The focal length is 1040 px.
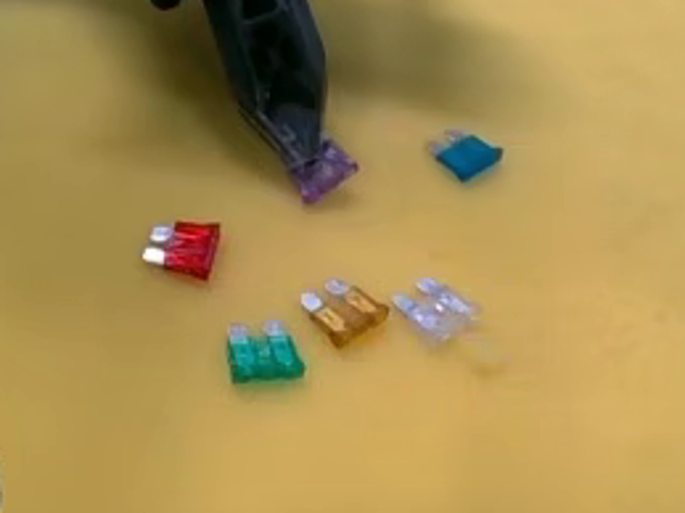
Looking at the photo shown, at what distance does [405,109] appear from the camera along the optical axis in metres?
0.324

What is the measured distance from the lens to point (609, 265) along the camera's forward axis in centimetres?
29.5

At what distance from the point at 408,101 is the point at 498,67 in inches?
1.54

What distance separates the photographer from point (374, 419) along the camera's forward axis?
245 mm

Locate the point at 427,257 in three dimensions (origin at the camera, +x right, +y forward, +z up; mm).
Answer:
(23, 284, -1)

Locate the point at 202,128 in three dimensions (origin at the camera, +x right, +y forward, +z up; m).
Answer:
(-0.041, 0.303, 0.037)

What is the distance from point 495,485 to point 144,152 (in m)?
0.135

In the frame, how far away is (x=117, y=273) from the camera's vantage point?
26.1 cm

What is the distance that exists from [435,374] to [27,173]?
0.123m

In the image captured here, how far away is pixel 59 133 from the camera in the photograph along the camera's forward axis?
292mm

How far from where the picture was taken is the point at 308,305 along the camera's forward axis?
26.3cm

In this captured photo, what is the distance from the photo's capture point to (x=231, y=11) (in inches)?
11.61

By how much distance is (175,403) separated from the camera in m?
0.238

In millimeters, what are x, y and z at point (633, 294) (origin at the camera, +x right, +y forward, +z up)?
(79, 289, -11)

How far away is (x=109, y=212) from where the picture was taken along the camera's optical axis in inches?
10.82

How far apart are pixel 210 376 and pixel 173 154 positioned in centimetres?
7.7
